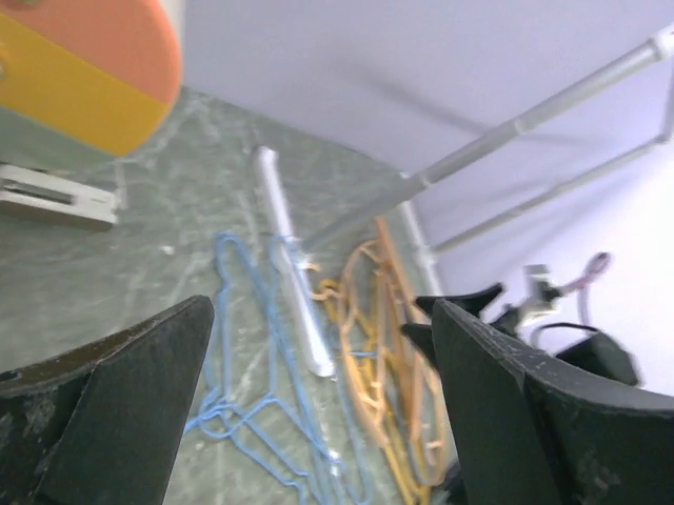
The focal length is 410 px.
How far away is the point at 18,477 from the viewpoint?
2.56 inches

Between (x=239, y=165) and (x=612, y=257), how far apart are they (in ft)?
2.702

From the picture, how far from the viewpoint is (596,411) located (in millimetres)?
60

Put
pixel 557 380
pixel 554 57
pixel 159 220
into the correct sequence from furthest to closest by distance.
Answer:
1. pixel 554 57
2. pixel 159 220
3. pixel 557 380

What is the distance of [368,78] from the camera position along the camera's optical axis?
29.51 inches

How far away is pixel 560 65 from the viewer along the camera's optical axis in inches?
34.49

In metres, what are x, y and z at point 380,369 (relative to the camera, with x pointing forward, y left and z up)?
(0.701, -0.076, -0.195)

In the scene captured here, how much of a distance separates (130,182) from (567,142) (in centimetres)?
94.7

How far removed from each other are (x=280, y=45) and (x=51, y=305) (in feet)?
1.540

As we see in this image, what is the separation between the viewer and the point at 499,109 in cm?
99.5

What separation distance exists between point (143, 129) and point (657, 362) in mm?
1033

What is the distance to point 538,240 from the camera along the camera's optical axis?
100.4cm

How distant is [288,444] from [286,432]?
0.54 inches

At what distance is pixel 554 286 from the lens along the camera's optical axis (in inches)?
18.18

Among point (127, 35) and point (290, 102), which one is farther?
point (290, 102)

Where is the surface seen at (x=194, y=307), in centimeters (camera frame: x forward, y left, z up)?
(13.6, 4.7, -1.7)

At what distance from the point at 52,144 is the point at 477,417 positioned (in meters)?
0.405

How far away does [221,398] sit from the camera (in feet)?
1.557

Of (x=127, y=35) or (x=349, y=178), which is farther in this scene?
(x=349, y=178)

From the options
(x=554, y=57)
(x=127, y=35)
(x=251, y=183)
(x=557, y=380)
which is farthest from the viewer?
(x=554, y=57)

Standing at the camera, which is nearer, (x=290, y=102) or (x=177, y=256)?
(x=177, y=256)

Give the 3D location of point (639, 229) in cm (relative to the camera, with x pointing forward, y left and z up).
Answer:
(88.1, -65.6, 5.5)

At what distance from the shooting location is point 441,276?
1154mm
